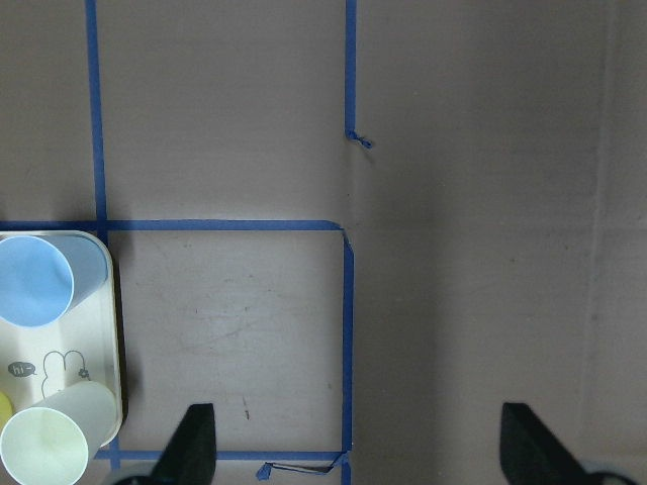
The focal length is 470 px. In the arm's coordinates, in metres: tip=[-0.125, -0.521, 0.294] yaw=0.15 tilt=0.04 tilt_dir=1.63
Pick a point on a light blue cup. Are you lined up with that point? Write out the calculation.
Light blue cup: at (51, 273)
Spot straight below the gripper: (340, 279)
Error right in the image ≈ -0.281 m
Error up in the image ≈ 0.013 m
Image right, in the arm's axes = (cos(yaw), sin(yaw)) = (cos(0.15), sin(0.15)) = (0.989, 0.149)
Image up, in the arm's axes = (-sin(yaw), cos(yaw)) = (-0.149, 0.989)
Move = error right · image right + error up · image up = -0.281 · (0.989, 0.149) + 0.013 · (-0.149, 0.989) = (-0.280, -0.029) m
New position = tip + move = (-0.125, -0.521) + (-0.280, -0.029) = (-0.405, -0.550) m
Distance to move = √((-0.280)² + (-0.029)²) = 0.281 m
Lined up (within 0.02 m)? 0.281 ≥ 0.02, so no
